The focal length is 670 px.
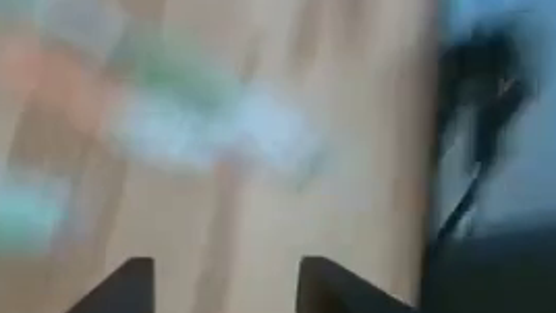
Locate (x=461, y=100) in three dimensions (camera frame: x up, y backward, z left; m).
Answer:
(0.033, -0.418, -0.106)

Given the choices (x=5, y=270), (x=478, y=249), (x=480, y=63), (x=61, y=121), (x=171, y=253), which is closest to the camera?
(x=5, y=270)

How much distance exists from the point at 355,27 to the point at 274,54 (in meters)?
0.07

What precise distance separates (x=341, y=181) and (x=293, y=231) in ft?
0.14

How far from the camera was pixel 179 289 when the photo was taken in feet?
0.83

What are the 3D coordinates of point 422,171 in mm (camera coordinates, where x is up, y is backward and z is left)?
(-8, -386, -77)

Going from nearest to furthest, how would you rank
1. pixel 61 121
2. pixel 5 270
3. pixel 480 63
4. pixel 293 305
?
pixel 5 270 → pixel 61 121 → pixel 293 305 → pixel 480 63

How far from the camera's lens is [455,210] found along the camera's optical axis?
39.4 centimetres

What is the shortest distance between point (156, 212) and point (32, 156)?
0.178 feet

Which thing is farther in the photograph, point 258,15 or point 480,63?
point 480,63

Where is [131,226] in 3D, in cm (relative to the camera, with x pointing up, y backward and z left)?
(-2.6, -24.2, 5.4)

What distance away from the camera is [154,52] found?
261 mm

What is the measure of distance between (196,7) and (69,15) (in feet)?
0.20

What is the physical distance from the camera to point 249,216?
0.940 ft

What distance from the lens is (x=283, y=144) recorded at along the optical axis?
307 mm

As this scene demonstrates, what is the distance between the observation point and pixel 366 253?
34.0 cm

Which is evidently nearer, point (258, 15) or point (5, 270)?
point (5, 270)

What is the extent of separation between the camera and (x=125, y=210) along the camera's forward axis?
241 mm

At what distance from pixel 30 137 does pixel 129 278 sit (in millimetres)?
142

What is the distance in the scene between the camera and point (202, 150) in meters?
0.27

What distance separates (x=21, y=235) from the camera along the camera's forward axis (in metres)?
0.21

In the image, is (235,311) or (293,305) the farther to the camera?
(293,305)

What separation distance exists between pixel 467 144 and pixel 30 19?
27.0cm
